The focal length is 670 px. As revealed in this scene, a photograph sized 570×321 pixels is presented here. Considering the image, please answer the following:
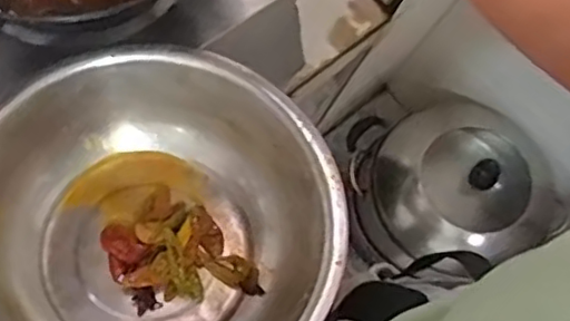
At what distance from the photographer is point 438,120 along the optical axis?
119.2 centimetres

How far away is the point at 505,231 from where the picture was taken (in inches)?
46.42

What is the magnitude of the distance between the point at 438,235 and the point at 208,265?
64.5 cm

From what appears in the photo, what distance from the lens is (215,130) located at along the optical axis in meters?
0.562

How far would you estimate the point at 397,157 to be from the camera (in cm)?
118.9

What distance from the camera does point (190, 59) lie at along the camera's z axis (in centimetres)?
53.3

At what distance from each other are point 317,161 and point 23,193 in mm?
232

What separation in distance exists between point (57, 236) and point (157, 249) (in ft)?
0.294

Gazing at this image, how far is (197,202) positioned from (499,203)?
2.456 feet

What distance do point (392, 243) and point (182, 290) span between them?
681 millimetres

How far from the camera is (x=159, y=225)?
539 millimetres

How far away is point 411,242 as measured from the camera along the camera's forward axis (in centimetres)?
111.5

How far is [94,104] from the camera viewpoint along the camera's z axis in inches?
21.40

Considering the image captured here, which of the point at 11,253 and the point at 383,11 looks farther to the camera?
the point at 383,11

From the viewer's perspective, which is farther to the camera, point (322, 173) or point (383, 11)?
point (383, 11)

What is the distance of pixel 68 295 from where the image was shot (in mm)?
521

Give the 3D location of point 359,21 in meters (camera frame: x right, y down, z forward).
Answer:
(0.082, -0.163, 0.819)

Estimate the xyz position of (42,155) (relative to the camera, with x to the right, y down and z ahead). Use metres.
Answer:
(-0.198, -0.004, 0.520)

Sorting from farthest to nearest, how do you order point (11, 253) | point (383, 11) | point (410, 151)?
point (410, 151) > point (383, 11) > point (11, 253)

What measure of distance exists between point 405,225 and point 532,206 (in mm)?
212

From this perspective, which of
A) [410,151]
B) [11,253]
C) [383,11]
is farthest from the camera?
[410,151]

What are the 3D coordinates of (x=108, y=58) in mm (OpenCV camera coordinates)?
(-141, -82, 517)
